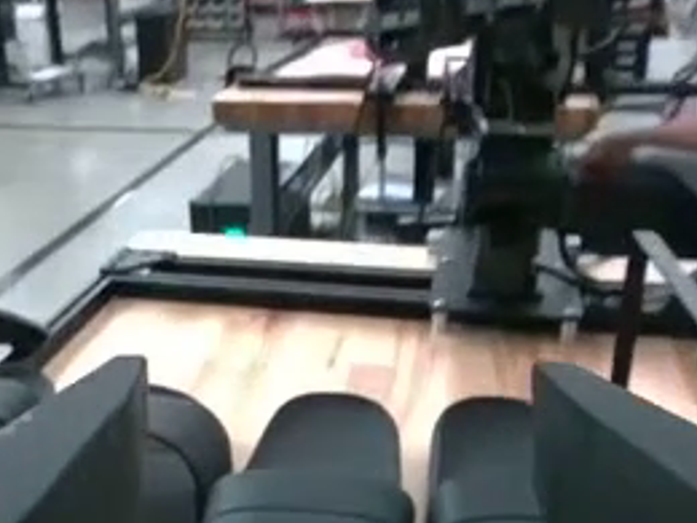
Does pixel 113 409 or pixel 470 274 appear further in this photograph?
pixel 470 274

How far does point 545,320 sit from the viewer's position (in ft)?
2.494

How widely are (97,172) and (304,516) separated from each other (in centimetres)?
425.3

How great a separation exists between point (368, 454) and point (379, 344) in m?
0.300

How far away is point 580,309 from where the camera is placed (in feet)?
2.508

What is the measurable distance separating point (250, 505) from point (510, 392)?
0.344 m

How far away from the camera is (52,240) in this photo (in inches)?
137.16

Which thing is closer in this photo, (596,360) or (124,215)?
(596,360)

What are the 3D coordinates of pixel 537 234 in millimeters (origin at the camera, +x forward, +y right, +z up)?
(766, 161, 23)

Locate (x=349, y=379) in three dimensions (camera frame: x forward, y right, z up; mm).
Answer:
(693, -1, -93)

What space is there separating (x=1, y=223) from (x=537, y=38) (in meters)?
3.478

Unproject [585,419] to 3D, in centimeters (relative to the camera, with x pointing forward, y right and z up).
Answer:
(9.0, 2.4, -1.6)

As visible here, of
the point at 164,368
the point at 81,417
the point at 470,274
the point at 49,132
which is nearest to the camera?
the point at 81,417

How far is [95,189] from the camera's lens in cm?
409.2

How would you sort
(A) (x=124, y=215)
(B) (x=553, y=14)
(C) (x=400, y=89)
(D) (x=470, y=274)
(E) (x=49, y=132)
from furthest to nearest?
(E) (x=49, y=132) > (A) (x=124, y=215) > (C) (x=400, y=89) > (D) (x=470, y=274) > (B) (x=553, y=14)

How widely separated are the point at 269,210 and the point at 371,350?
50.97 inches

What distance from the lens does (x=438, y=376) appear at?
695 millimetres

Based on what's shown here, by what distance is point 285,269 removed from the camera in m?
0.864

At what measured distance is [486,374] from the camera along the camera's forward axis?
2.300 ft

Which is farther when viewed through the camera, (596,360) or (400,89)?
(400,89)

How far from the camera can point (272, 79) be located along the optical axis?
79.88 inches

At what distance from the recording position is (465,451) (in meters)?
0.461

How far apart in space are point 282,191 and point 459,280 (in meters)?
1.291
